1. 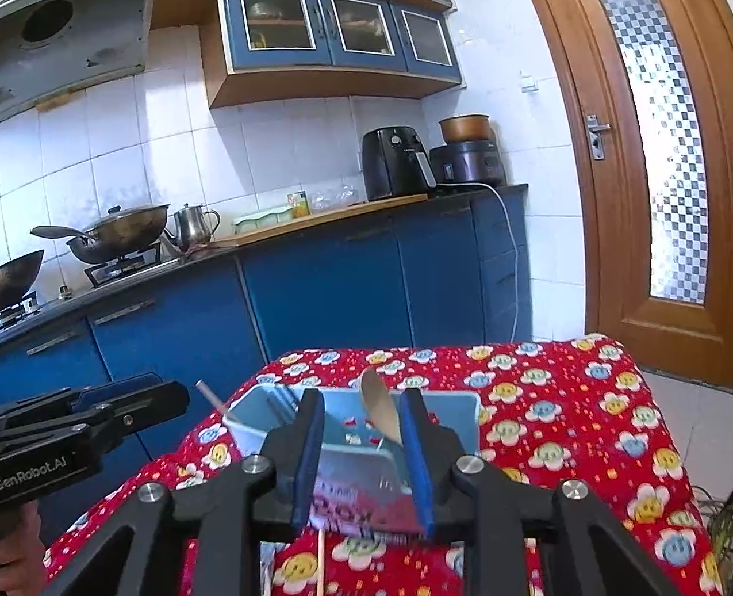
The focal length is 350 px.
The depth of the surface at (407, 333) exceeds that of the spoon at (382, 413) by 0.870m.
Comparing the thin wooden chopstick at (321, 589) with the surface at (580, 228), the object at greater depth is the surface at (580, 228).
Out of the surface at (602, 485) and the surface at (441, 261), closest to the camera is the surface at (602, 485).
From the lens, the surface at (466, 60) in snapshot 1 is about 1.355m away.
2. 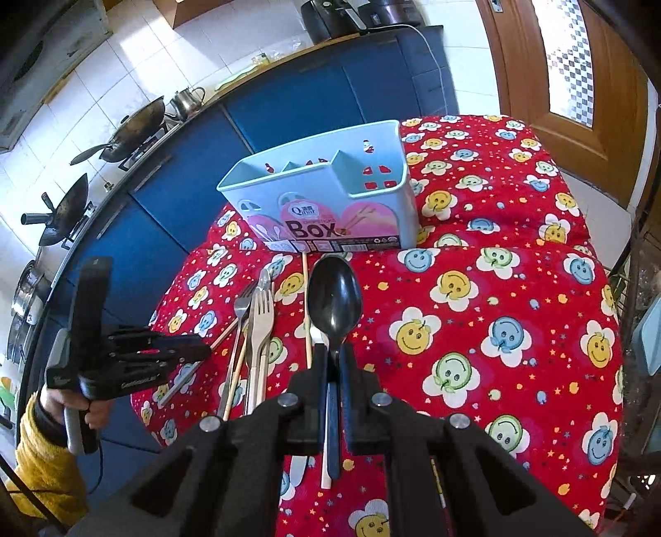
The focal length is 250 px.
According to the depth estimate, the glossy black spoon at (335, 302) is 0.138m from the camera.
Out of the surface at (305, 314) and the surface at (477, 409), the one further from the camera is the surface at (305, 314).
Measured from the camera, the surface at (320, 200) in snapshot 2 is 0.210m away.
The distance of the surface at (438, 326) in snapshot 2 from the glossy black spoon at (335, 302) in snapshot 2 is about 0.091m.
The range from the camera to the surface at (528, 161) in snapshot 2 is 0.228m.
